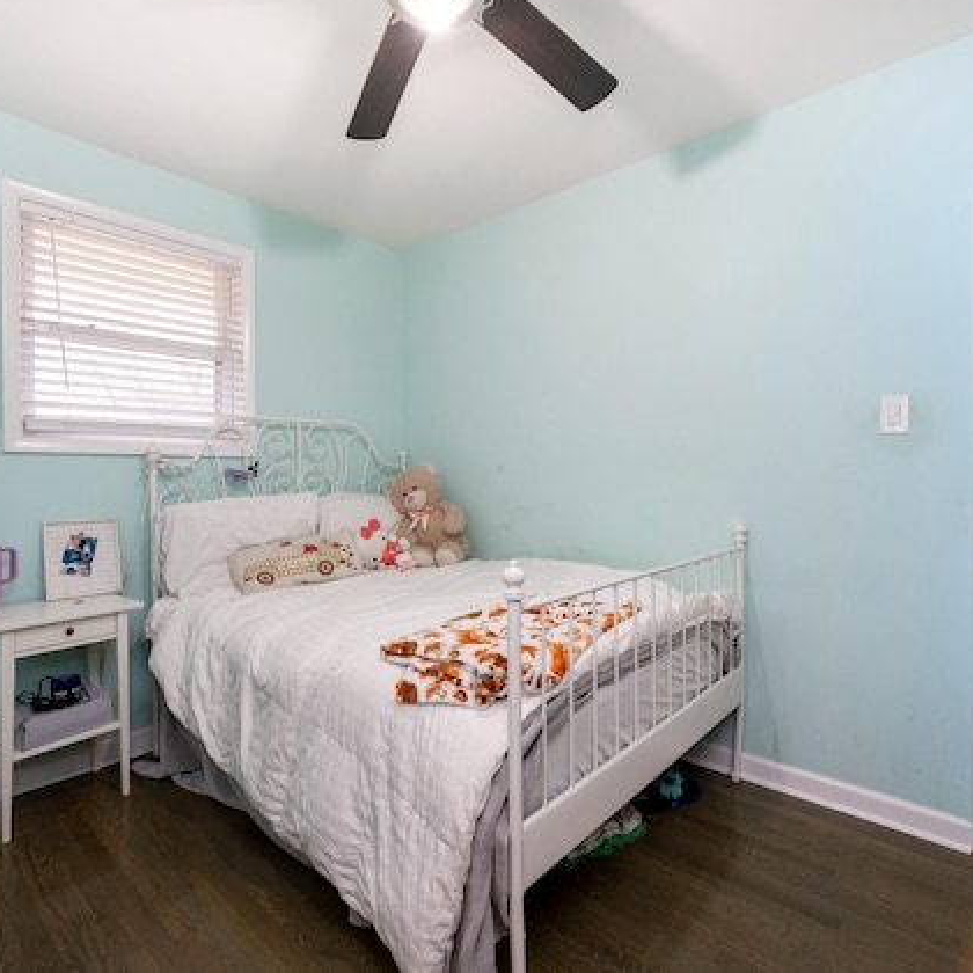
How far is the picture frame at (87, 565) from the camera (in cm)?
231.7
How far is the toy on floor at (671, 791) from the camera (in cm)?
213.3
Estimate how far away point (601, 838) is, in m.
1.865
